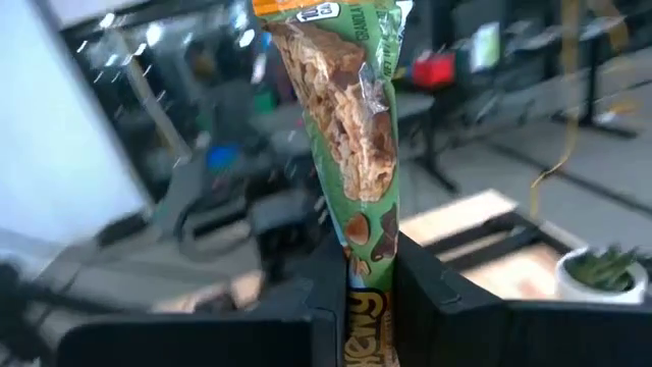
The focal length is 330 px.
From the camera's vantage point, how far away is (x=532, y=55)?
2128 millimetres

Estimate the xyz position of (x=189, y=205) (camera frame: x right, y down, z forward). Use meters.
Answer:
(-0.371, 0.057, 0.860)

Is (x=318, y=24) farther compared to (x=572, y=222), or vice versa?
(x=572, y=222)

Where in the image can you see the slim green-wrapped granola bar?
(350, 121)

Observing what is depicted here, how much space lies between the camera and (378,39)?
78 millimetres

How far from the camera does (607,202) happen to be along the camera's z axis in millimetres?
1849

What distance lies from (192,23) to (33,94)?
136.4 centimetres

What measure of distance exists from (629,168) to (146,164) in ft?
12.87

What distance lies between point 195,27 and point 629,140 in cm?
351.0

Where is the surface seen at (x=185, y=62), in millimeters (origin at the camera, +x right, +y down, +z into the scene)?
(-1301, -1075, 2923)

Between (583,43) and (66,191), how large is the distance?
4128mm

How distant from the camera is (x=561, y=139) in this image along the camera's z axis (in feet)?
8.64

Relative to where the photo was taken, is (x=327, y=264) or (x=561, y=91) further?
(x=561, y=91)

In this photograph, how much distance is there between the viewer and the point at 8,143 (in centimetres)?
253.2

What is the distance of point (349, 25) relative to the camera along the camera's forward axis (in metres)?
0.08

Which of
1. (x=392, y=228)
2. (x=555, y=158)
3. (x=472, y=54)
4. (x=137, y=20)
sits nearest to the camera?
(x=392, y=228)

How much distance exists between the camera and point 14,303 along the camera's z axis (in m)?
0.39

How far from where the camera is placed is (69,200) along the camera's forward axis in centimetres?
288.3
